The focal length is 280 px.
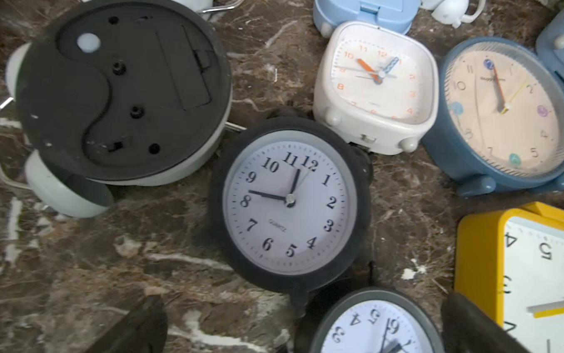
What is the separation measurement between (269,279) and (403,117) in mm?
142

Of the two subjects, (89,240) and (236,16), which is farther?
(236,16)

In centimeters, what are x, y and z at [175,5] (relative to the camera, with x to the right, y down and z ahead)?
(-7.0, -10.7, 18.3)

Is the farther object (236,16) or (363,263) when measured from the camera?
(236,16)

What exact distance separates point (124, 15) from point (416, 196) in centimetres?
24.4

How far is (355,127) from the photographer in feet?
0.636

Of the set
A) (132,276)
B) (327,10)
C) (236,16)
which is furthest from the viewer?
(236,16)

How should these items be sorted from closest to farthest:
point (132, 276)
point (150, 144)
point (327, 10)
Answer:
point (150, 144)
point (132, 276)
point (327, 10)

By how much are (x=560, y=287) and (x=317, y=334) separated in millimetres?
178

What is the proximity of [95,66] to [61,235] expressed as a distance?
107mm

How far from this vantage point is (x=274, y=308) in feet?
0.656

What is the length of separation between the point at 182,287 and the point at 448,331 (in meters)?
0.162

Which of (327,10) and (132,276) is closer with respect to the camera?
(132,276)

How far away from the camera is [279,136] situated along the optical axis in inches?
7.35

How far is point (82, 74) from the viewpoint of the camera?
16.7cm

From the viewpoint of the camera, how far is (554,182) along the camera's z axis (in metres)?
0.202

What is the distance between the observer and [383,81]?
207 millimetres

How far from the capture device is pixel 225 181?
0.176 meters

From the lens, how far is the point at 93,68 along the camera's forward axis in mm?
168

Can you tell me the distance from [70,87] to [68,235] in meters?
0.093

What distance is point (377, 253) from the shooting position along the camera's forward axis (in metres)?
0.212

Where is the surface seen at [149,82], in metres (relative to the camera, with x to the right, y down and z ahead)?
(-0.080, -0.054, 0.173)

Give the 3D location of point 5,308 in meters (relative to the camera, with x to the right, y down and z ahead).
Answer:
(-0.166, 0.073, 0.189)
